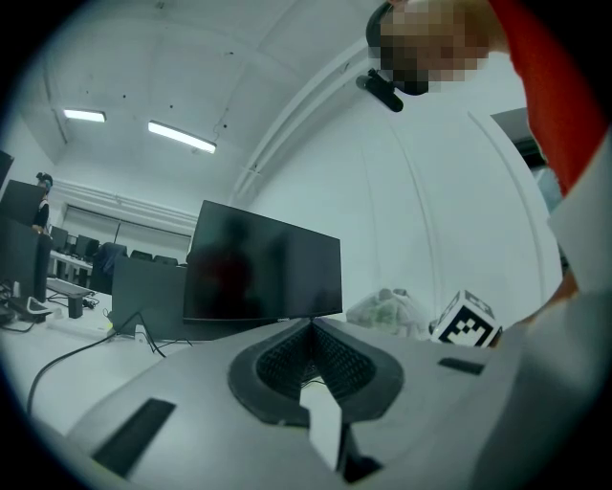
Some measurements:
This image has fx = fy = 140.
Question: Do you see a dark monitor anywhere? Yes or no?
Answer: Yes.

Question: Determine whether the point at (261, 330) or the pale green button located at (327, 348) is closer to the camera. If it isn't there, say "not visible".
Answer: not visible

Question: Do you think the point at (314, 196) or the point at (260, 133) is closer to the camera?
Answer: The point at (314, 196).

